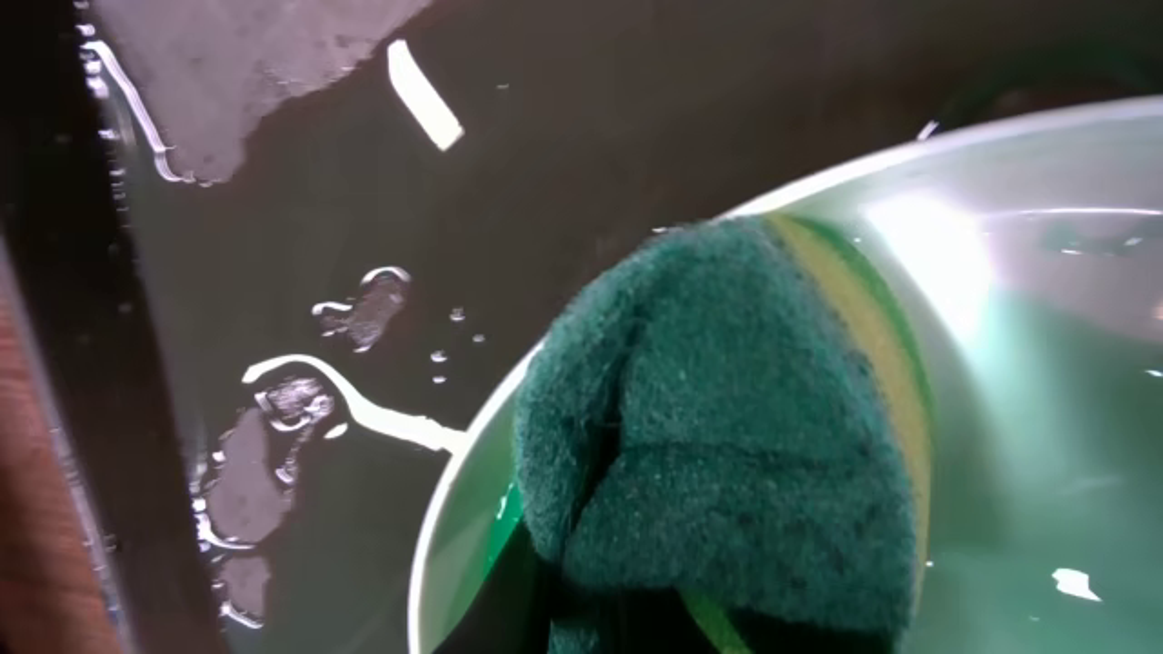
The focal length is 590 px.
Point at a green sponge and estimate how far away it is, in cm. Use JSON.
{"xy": [724, 402], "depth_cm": 7.0}
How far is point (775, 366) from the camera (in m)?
0.068
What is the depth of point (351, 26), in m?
0.088
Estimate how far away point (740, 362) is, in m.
0.069
